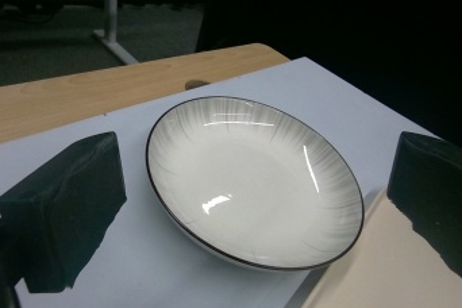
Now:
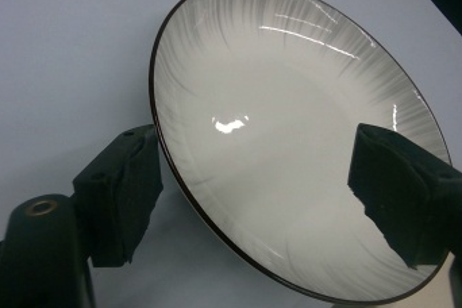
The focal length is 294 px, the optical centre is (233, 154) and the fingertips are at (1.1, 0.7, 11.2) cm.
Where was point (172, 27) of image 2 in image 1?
[154, 139]
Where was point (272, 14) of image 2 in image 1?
[215, 114]
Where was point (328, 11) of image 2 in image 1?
[252, 104]
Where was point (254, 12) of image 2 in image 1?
[203, 116]
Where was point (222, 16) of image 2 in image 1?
[182, 124]
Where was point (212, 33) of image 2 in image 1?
[179, 135]
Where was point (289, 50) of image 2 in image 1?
[233, 133]
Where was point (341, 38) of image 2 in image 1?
[265, 117]
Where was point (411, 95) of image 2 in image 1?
[320, 141]
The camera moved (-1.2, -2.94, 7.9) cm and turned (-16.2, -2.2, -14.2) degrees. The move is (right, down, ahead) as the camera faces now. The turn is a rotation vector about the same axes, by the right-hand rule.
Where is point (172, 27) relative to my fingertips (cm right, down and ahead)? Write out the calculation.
Same point in image 1: (154, 139)
Lens distortion: small
With the camera's turn undone = (154, 139) rotated by (16.2, 2.2, 14.2) degrees = (178, 34)
Parallax in y = 34 - 27 = 7 px, too small to triangulate
Estimated depth: about 13.4 cm
Right of the camera = (x - centre x) * depth / focal length = (172 - 233) * 13.4 / 294 = -2.8 cm
Down from the camera = (y - centre y) * depth / focal length = (27 - 154) * 13.4 / 294 = -5.8 cm
Offset = (right, down, depth) - fingertips = (-2.8, -5.8, 13.4) - (1.1, 0.7, 11.2) = (-3.9, -6.5, 2.2) cm
Would closing now pinch that exact spot? no
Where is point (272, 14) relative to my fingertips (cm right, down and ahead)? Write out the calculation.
Same point in image 1: (215, 114)
Lens distortion: small
With the camera's turn undone = (215, 114) rotated by (16.2, 2.2, 14.2) degrees = (247, 22)
Parallax in x = 247 - 272 = -25 px
Pixels from centre = 247 - 233 = 14 px
Depth = (focal length * move right - pixels from centre * move ahead) / parallax = (294 * (-1.2) - 14 * 7.9) / (-25) = (-352.8 - 110.6) / (-25) = -463.4 / (-25) = 18.5 cm
Right of the camera = (x - centre x) * depth / focal length = (272 - 233) * 18.5 / 294 = 2.5 cm
Down from the camera = (y - centre y) * depth / focal length = (14 - 154) * 18.5 / 294 = -8.8 cm
Offset = (right, down, depth) - fingertips = (2.5, -8.8, 18.5) - (1.1, 0.7, 11.2) = (1.4, -9.5, 7.3) cm
Would closing now pinch that exact spot? no
